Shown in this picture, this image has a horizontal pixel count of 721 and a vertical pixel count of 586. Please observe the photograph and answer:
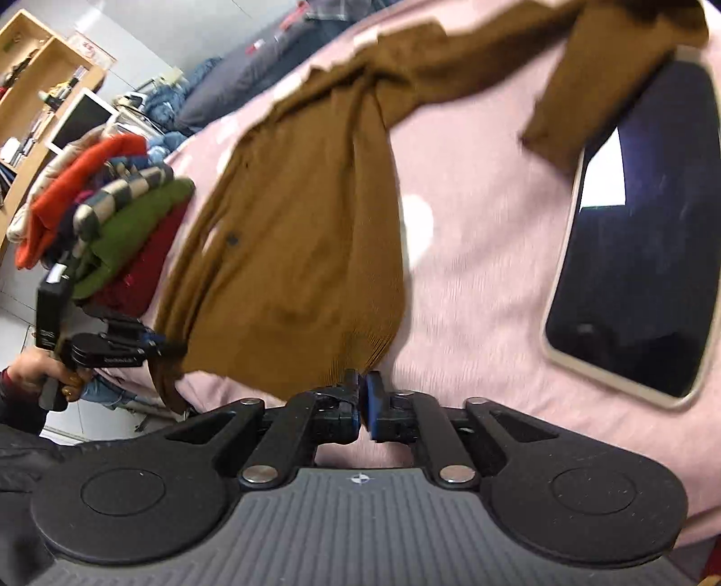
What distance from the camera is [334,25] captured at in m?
0.747

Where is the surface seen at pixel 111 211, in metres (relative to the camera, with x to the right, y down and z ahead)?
(-0.391, -0.130, 0.408)

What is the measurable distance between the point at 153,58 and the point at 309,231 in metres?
2.839

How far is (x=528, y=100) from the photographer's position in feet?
0.584

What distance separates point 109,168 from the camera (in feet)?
1.370

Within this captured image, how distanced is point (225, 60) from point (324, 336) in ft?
7.028

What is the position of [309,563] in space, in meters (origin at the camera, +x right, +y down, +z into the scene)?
(-0.007, 0.037, 0.035)

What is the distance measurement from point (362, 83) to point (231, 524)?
376mm

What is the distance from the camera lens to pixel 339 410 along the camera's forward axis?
0.313 feet

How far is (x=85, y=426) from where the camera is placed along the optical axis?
116.0 centimetres

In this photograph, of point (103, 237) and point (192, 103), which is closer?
point (103, 237)

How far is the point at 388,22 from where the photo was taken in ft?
1.361

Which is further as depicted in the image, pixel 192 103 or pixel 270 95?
pixel 192 103

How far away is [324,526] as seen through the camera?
4.3 centimetres

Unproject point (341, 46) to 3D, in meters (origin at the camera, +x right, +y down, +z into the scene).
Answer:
(-0.036, -0.460, 0.499)

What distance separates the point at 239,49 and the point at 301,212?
1.943 metres

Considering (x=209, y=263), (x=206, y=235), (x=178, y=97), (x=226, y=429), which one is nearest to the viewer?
(x=226, y=429)

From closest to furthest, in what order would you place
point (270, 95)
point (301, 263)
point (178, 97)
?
point (301, 263) → point (270, 95) → point (178, 97)

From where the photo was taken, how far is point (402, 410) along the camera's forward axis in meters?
0.093

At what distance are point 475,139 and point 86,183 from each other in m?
0.545

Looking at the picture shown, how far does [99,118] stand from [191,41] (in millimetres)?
1089

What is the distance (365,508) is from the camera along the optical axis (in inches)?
1.89

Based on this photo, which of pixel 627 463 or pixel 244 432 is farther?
pixel 244 432
